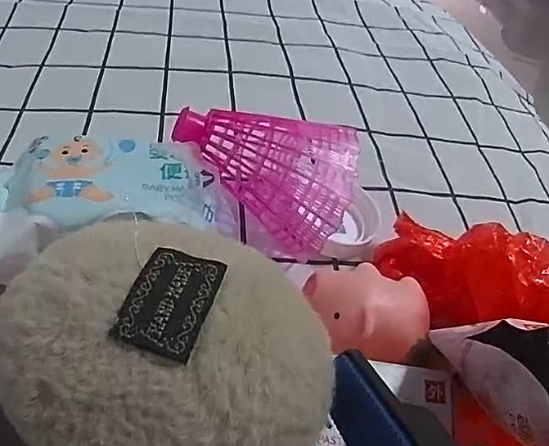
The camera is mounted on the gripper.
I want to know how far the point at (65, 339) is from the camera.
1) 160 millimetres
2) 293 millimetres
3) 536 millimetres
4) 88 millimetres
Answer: 4)
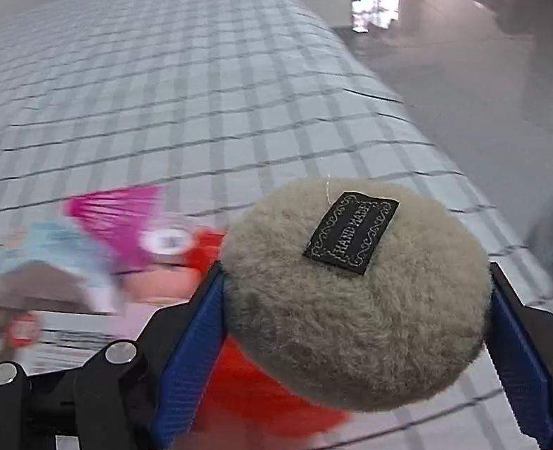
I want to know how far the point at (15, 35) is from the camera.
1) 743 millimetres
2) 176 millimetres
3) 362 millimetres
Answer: 1)
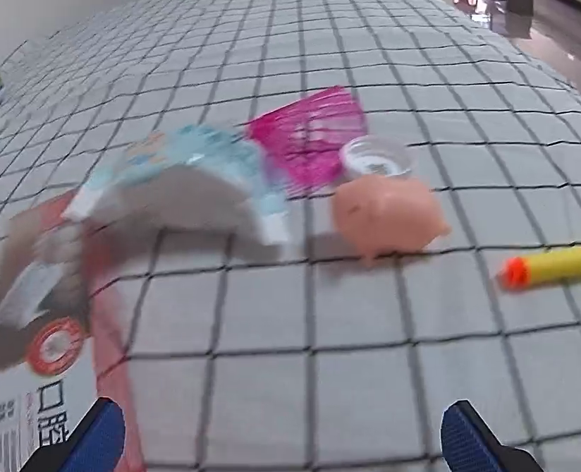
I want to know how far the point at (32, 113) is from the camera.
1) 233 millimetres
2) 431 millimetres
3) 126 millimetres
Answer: 2)
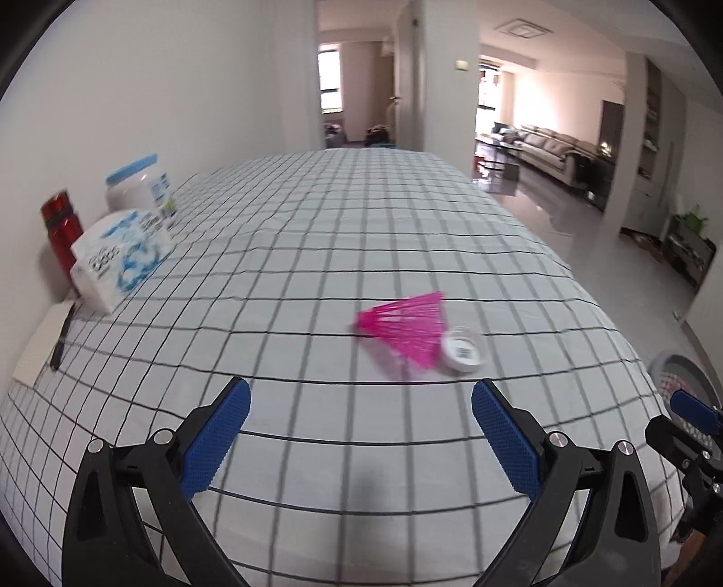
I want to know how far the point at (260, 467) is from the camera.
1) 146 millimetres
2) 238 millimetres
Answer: 1)
